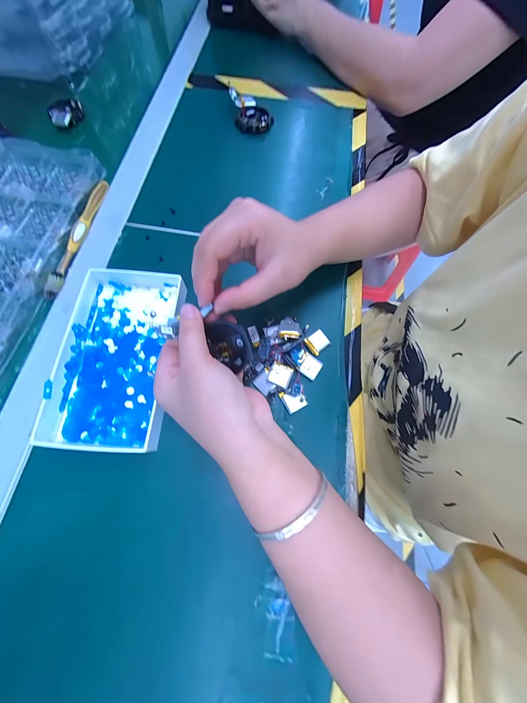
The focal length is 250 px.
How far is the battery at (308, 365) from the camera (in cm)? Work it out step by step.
Edge pixels: (299, 360), (318, 374)
Actual size ≈ 2.4 cm
Size in the image = √((318 - 299)² + (374 - 360)²) = 24 px
Distance from the camera = focal length · actual size / size in the image = 250 · 2.4 / 24 = 25.0 cm
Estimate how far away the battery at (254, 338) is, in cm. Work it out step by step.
Edge pixels: (250, 326), (258, 346)
Actual size ≈ 2.4 cm
Size in the image = √((258 - 250)² + (346 - 326)²) = 22 px
Distance from the camera = focal length · actual size / size in the image = 250 · 2.4 / 22 = 27.3 cm
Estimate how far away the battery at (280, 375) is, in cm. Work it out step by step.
Edge pixels: (269, 371), (290, 380)
Actual size ≈ 2.4 cm
Size in the image = √((290 - 269)² + (380 - 371)²) = 23 px
Distance from the camera = focal length · actual size / size in the image = 250 · 2.4 / 23 = 26.1 cm
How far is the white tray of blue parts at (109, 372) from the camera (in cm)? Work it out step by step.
Edge pixels: (127, 270), (93, 451)
Actual size ≈ 18.3 cm
Size in the image = √((127 - 93)² + (451 - 270)²) = 184 px
Distance from the camera = focal length · actual size / size in the image = 250 · 18.3 / 184 = 24.9 cm
